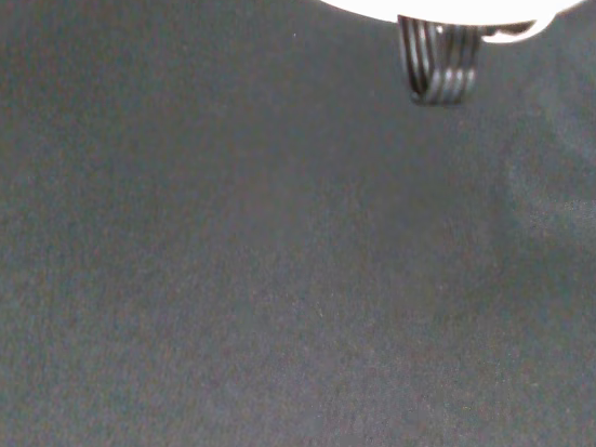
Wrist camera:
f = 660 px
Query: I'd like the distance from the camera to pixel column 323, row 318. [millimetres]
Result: Roughly 241 mm from the viewpoint.
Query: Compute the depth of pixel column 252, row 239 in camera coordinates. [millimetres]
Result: Depth: 241 mm.
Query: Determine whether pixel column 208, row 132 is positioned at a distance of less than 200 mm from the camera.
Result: no
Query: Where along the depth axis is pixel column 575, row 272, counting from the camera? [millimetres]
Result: Roughly 237 mm.
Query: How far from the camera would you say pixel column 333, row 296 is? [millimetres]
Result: Depth: 241 mm.
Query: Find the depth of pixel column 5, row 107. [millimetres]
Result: Close to 243 mm.
